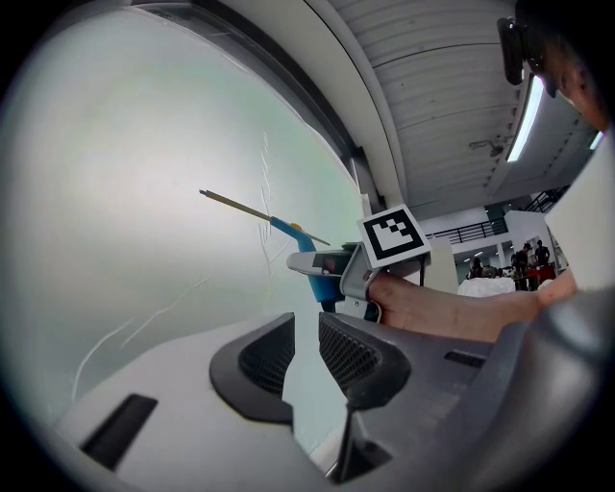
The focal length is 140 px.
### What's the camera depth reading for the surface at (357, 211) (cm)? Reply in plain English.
I'd say 85.7 cm.

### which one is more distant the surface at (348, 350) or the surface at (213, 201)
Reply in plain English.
It would be the surface at (213, 201).

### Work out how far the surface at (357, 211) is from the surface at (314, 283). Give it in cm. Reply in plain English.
Just about 76.3 cm.

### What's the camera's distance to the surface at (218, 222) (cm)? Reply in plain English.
19.9 cm or so.

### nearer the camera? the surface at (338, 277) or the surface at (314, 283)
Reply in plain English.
The surface at (338, 277), it seems.

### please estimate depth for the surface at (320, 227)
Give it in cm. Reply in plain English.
I'd say 44.2 cm.

